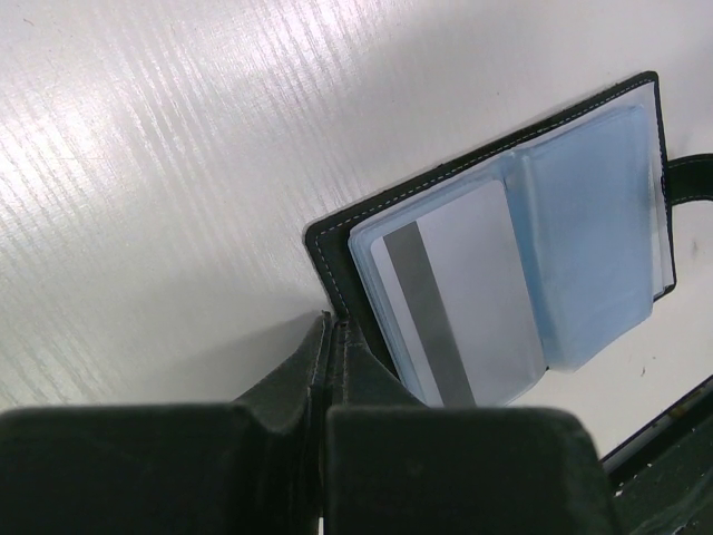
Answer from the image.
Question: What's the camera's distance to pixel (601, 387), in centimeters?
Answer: 21 cm.

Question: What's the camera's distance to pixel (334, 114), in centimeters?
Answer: 13 cm.

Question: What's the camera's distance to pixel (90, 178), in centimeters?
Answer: 11 cm.

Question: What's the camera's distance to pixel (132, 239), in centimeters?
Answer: 12 cm.

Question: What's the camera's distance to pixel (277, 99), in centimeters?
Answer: 13 cm.

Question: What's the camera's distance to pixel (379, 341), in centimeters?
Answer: 15 cm.

